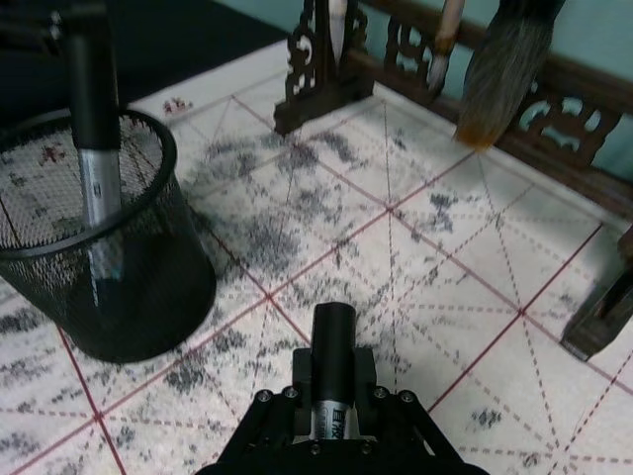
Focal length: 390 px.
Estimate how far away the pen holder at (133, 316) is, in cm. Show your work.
Real size ≈ 12.5 cm
Opposite edges: (58, 113), (133, 360)
Apparent size = √((133 − 58)² + (360 − 113)²) = 258 px
Distance from the camera = focal length × real size ÷ apparent size = 390 × 12.5 ÷ 258 = 18.9 cm
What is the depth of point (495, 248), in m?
0.243
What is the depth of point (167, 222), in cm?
16.5
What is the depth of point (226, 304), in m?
0.222
